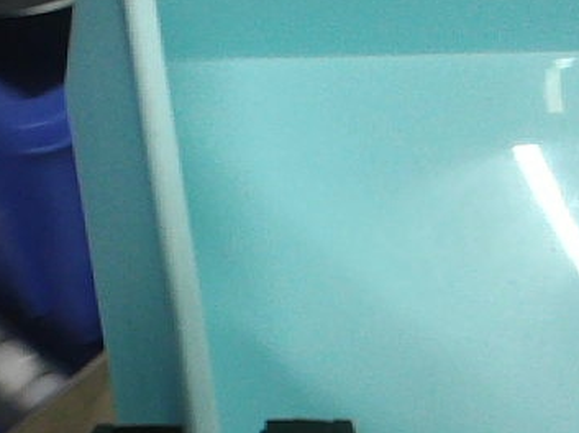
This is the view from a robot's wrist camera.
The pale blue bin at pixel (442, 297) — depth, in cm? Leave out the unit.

22.0

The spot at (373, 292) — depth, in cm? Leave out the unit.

21.4

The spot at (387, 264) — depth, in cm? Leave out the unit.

21.9

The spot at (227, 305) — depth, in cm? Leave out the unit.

20.2

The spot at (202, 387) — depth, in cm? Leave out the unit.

10.2

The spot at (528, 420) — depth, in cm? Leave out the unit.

21.6

